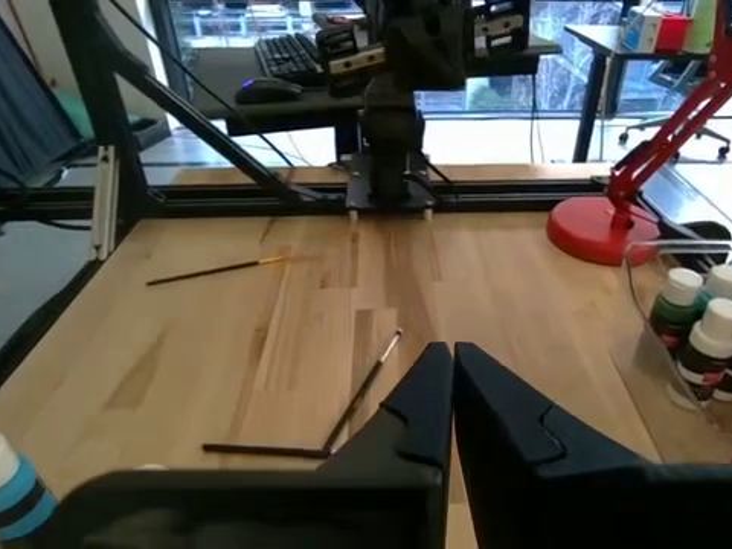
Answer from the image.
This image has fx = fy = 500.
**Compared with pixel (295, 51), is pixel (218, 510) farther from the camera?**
no

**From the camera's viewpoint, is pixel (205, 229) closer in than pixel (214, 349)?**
no

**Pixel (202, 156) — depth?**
~3.212 m

